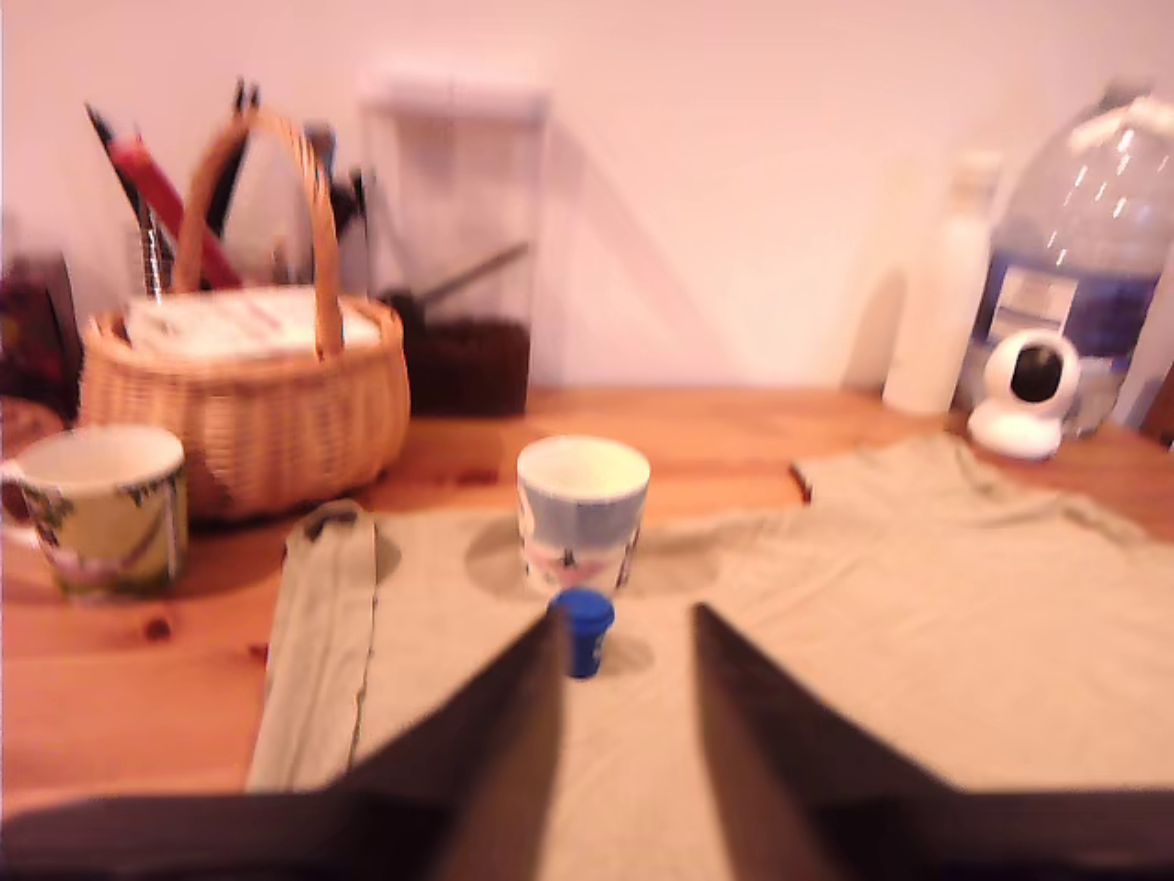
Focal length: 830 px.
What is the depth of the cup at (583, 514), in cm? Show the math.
True span ≈ 7.5 cm
Edge pixels: (518, 514), (642, 514)
Apparent span = 642 - 518 = 124 px
Distance from the camera = focal length · true span / apparent span = 830 · 7.5 / 124 = 50.2 cm
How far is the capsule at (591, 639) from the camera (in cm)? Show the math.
True span ≈ 4.5 cm
Edge pixels: (578, 588), (599, 670)
Apparent span = √((599 - 578)² + (670 - 588)²) = 85 px
Distance from the camera = focal length · true span / apparent span = 830 · 4.5 / 85 = 43.9 cm
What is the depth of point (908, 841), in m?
0.054
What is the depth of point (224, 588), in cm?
49.6
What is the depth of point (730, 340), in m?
0.894
